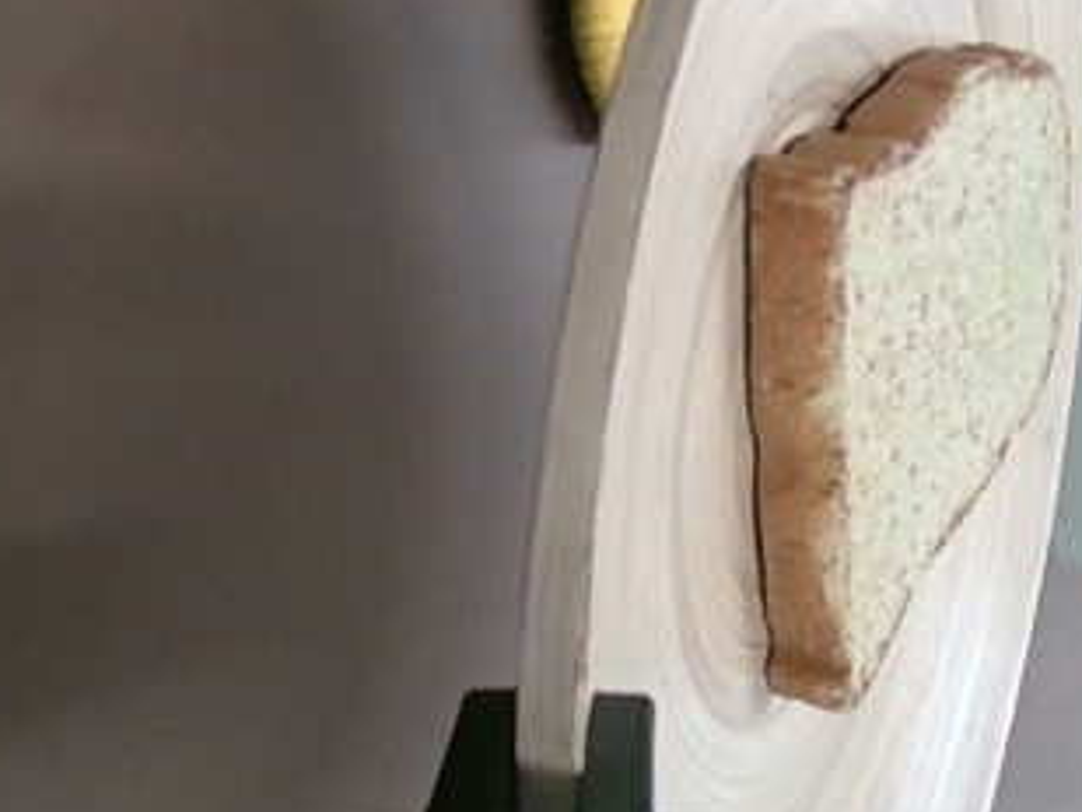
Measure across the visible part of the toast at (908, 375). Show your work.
Real span: about 10.6 cm
Opposite edges: (908, 57), (908, 603)
Span in the image = 603 - 57 = 546 px
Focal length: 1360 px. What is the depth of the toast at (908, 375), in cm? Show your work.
Distance = focal length * real span / span in the image = 1360 * 10.6 / 546 = 26.4 cm
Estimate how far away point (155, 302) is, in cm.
30.0
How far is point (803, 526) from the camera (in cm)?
23.5
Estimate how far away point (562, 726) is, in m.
0.141
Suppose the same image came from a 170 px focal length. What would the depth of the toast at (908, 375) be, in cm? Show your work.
Distance = focal length * real span / span in the image = 170 * 10.6 / 546 = 3.3 cm
